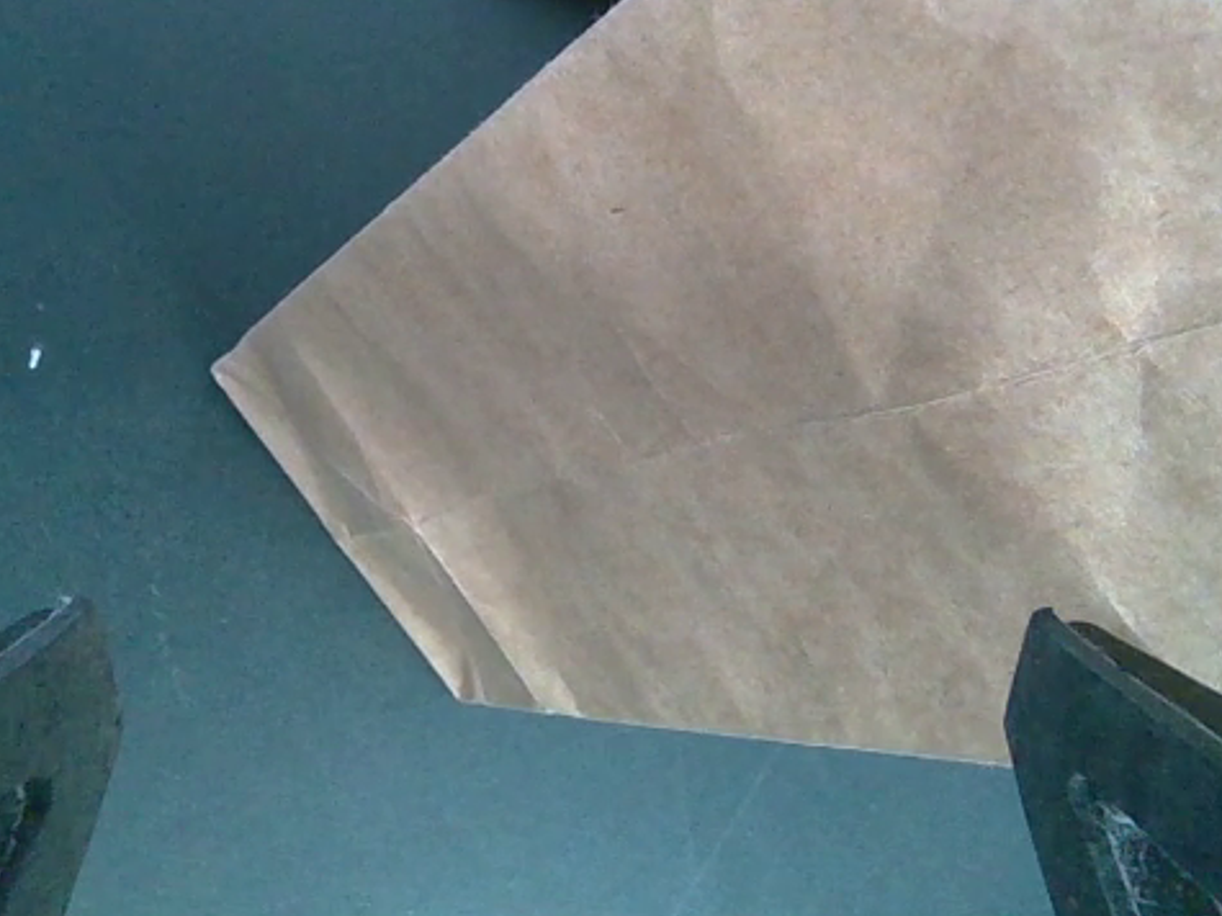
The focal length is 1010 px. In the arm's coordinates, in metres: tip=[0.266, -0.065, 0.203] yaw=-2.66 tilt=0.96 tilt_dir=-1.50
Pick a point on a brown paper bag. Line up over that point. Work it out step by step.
Brown paper bag: pixel (906, 292)
Spot straight below the gripper: (176, 716)
Gap right in the image ≈ 0.034 m
Gap up in the image ≈ 0.042 m
Image right, in the arm's axes = (cos(yaw), sin(yaw)) = (cos(-2.66), sin(-2.66)) = (-0.886, -0.463)
Image up, in the arm's axes = (-sin(yaw), cos(yaw)) = (0.463, -0.886)
Move = gap right × image right + gap up × image up = 0.034 × (-0.886, -0.463) + 0.042 × (0.463, -0.886) = (-0.011, -0.053) m
Target = tip + move = (0.266, -0.065) + (-0.011, -0.053) = (0.255, -0.118) m
Distance to move = √((-0.011)² + (-0.053)²) = 0.054 m
Lined up already (within 0.02 m)? 0.054 ≥ 0.02, so no
